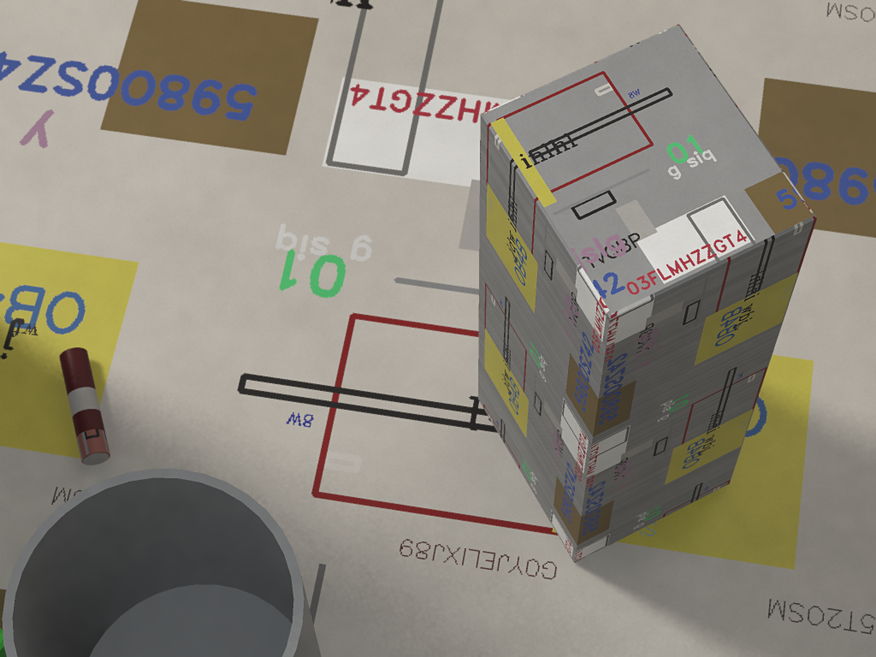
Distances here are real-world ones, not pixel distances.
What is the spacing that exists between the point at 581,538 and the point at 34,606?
0.610 ft

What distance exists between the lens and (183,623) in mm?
656

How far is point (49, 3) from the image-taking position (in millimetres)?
779

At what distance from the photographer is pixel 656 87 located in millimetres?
525

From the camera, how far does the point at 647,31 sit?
768 mm

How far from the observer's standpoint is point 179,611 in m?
0.657

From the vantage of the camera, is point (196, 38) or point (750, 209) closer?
point (750, 209)

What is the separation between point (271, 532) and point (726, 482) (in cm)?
18.9

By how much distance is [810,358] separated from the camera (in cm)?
70.1

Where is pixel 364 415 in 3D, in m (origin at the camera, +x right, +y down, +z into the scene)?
(-0.027, 0.032, 0.694)

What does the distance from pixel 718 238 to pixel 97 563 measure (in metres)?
0.236

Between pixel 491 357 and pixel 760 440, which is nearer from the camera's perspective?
pixel 491 357

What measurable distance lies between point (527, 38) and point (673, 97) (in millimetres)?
251

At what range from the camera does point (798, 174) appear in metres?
0.737

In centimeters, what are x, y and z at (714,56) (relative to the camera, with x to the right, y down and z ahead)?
(11.2, -11.0, 76.2)

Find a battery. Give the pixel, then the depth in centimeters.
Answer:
[84, 406], 68.6 centimeters

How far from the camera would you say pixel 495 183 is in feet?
1.773

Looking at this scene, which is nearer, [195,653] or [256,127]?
[195,653]
